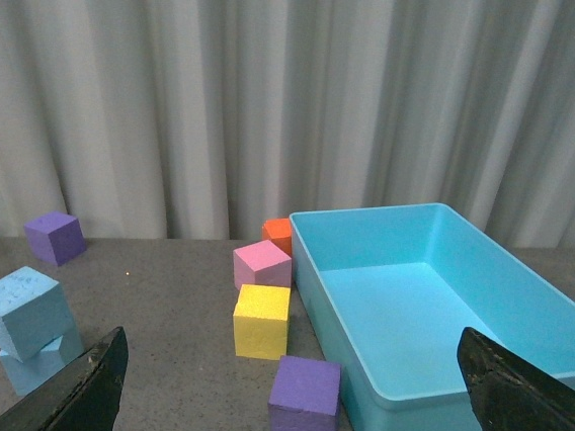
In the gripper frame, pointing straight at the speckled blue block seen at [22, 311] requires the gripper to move down.
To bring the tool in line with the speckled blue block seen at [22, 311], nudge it left.
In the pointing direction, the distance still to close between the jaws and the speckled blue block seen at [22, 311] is 8in.
